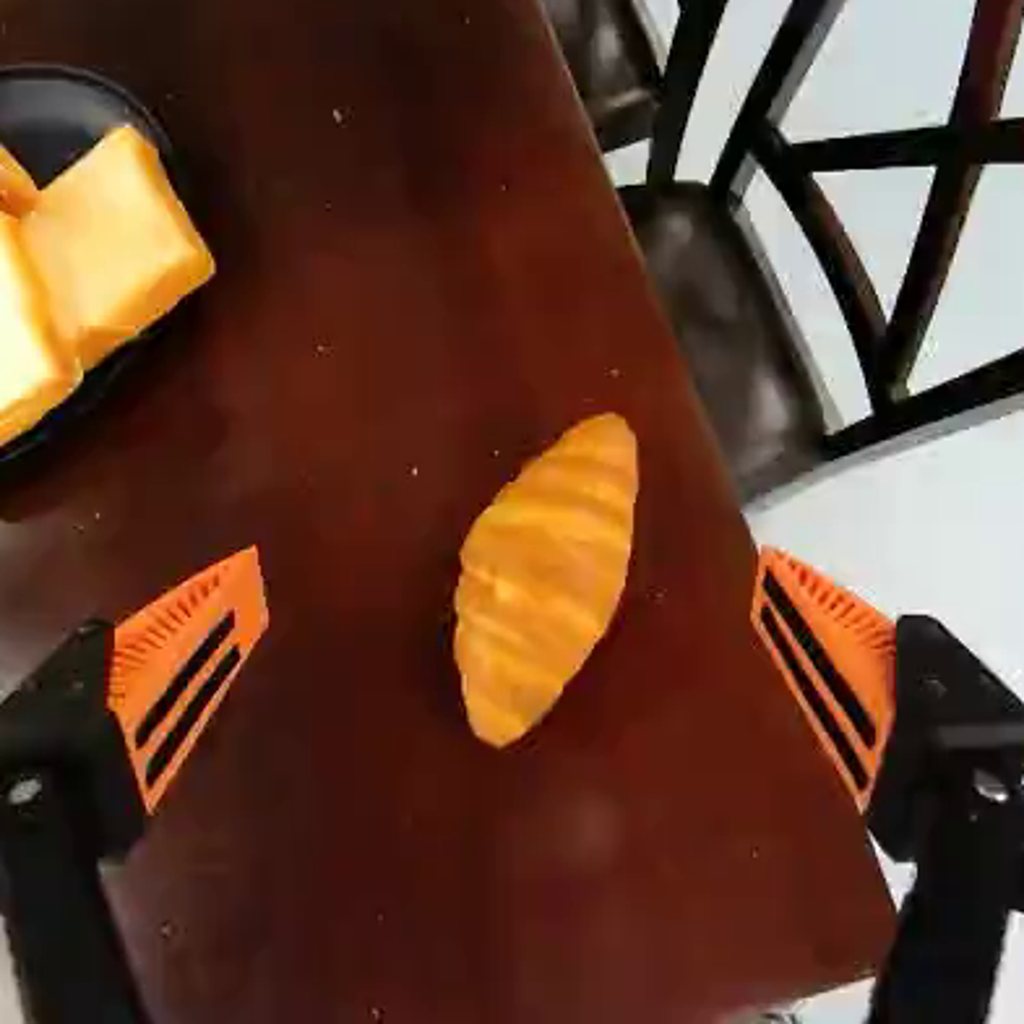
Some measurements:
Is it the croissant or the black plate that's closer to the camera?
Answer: the croissant
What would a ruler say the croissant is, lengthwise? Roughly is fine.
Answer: about 13 centimeters
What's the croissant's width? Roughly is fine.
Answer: about 7 centimeters
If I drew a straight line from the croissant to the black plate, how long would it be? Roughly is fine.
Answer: about 40 centimeters
